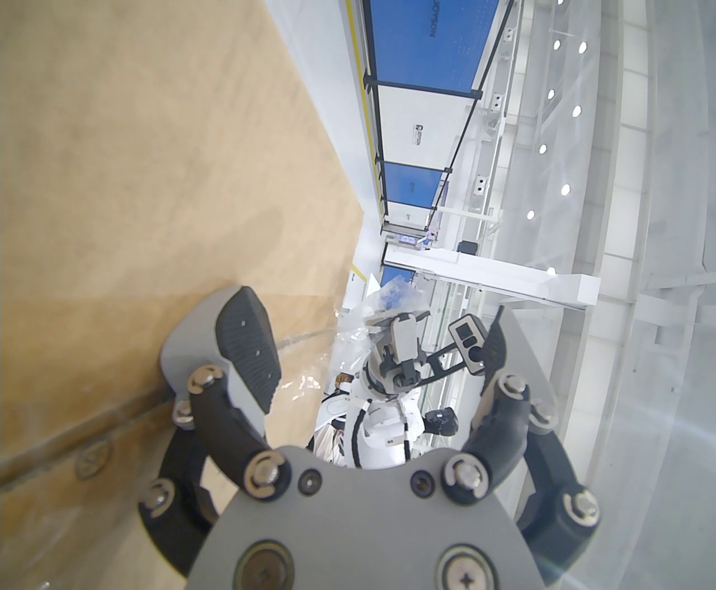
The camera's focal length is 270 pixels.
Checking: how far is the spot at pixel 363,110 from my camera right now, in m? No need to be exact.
2.79 m.
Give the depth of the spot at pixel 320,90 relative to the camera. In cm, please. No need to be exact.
Roughly 179 cm from the viewpoint.
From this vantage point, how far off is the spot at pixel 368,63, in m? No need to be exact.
2.42 m from the camera.
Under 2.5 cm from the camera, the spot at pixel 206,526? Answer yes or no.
no
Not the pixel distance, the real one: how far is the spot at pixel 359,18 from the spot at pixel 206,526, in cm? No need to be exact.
I'd say 296 cm.
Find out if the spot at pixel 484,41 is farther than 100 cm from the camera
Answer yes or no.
yes
